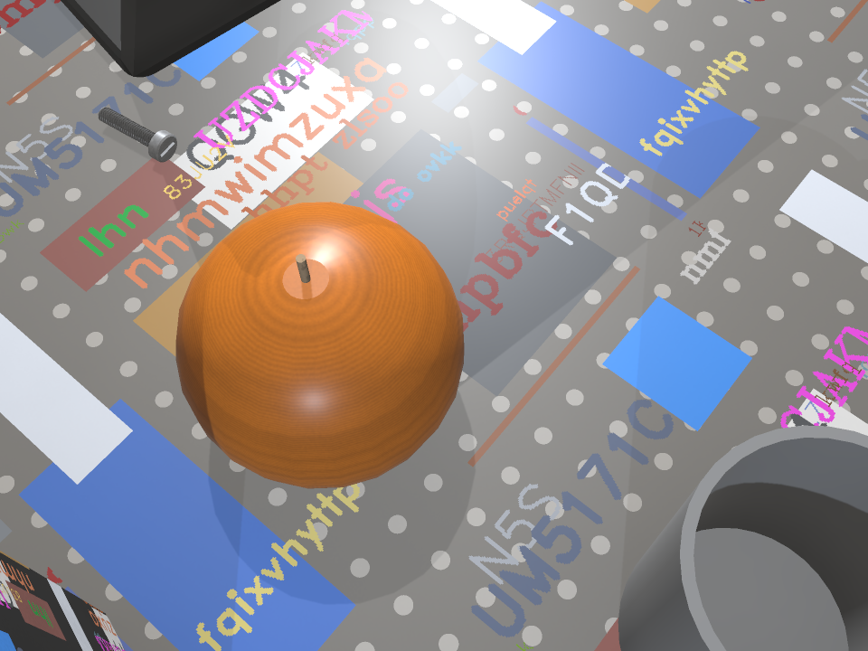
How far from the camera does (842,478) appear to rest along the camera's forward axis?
23.6cm

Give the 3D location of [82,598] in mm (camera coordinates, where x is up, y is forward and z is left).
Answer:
(-82, 284, 105)

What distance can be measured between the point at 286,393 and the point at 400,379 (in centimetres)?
3.0

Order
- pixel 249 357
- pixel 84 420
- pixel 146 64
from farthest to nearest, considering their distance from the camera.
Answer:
pixel 146 64 → pixel 84 420 → pixel 249 357

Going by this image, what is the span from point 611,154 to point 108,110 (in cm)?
19.1

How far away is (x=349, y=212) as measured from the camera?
0.263m

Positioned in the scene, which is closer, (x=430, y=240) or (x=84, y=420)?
(x=84, y=420)

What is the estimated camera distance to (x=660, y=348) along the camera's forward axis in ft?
1.052

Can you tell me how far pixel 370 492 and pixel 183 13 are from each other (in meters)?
0.181

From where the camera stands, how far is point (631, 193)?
35.0cm

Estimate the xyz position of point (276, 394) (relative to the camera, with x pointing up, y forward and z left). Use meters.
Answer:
(-0.018, 0.241, 0.040)

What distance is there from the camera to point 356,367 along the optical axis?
0.241 metres

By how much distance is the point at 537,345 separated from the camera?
12.66 inches

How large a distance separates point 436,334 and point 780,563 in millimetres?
127

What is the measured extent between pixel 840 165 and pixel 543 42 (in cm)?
12.4

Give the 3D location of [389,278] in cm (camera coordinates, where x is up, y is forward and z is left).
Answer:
(1.2, 25.0, 1.2)

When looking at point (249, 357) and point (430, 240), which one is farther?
point (430, 240)

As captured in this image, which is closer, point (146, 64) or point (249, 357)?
point (249, 357)

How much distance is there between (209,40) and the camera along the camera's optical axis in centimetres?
38.2

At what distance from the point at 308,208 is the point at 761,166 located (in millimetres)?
184

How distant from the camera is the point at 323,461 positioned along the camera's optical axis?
0.251 metres

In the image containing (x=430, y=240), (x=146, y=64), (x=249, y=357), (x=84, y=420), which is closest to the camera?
(x=249, y=357)

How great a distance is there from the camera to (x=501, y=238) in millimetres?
341
